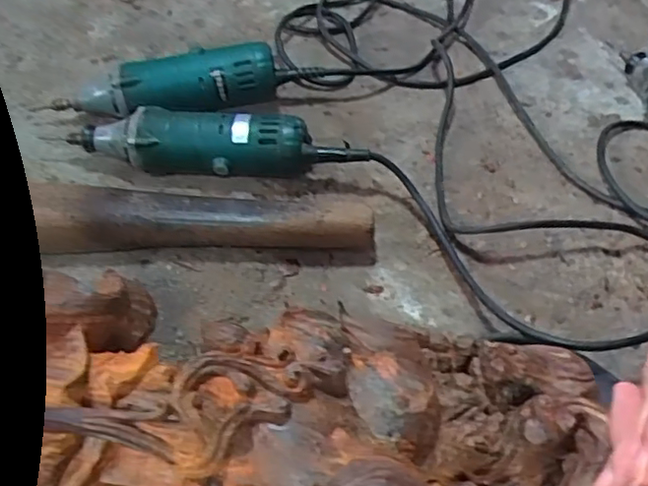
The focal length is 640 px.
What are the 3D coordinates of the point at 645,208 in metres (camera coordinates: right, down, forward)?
(0.277, -0.030, 0.547)

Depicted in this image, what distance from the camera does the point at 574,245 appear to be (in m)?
0.53

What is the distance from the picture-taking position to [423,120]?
63.3cm

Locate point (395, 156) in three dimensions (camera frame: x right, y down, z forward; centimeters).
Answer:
(6.8, -8.2, 60.6)

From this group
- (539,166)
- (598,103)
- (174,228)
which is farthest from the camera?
(598,103)

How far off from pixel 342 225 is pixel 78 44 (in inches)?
16.22

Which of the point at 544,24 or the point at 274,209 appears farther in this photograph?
the point at 544,24

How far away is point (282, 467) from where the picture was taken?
0.21 m

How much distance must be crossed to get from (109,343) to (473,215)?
1.123 feet

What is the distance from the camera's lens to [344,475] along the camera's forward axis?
0.22 m

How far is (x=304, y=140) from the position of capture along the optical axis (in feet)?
1.79

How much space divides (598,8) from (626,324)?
18.08 inches

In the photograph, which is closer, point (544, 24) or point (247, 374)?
point (247, 374)

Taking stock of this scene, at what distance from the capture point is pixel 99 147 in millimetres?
564

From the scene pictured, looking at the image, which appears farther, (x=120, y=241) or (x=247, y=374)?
(x=120, y=241)

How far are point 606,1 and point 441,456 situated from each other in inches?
28.46

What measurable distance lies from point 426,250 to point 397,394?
30.9cm

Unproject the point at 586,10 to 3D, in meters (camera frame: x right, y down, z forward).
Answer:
(0.315, -0.280, 0.763)

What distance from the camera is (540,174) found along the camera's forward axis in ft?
1.90

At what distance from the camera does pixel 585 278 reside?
1.670 feet

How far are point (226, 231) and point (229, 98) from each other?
0.560 ft

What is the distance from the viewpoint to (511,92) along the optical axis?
66.1cm

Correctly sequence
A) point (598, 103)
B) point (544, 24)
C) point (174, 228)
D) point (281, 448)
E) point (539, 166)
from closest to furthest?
point (281, 448) < point (174, 228) < point (539, 166) < point (598, 103) < point (544, 24)
